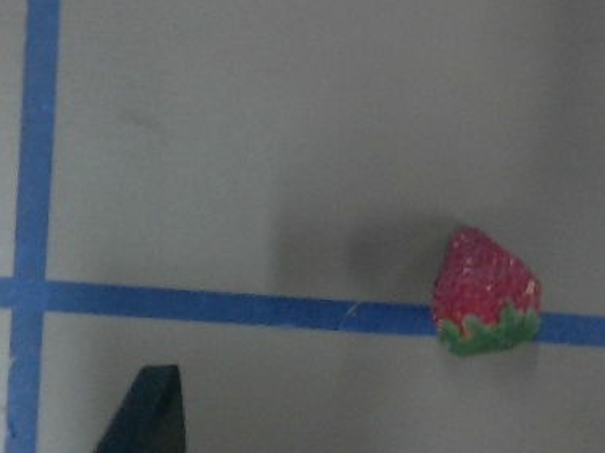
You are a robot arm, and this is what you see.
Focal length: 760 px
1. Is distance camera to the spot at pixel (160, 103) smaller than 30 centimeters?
yes
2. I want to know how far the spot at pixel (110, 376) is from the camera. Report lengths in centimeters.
24.0
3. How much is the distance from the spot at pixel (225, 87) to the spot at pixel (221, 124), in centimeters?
1.1
